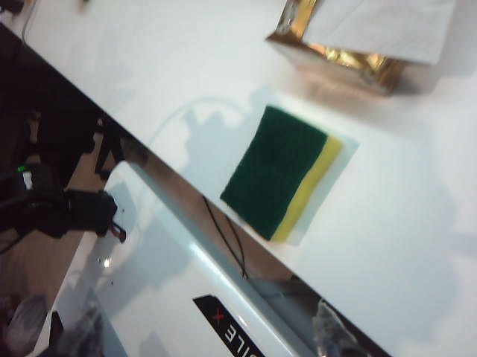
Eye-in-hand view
What displacement of the gold tissue pack seen at (375, 72), in camera-frame left/right, up/down and forward/back, would make it coincide with the sponge seen at (288, 155)? (in cm) Round it. Answer: 5 to the left, 5 down and 6 forward
Please say whether the sponge is too wide for gripper fingers that open to 3 centimetres. Yes or no? Answer: Yes
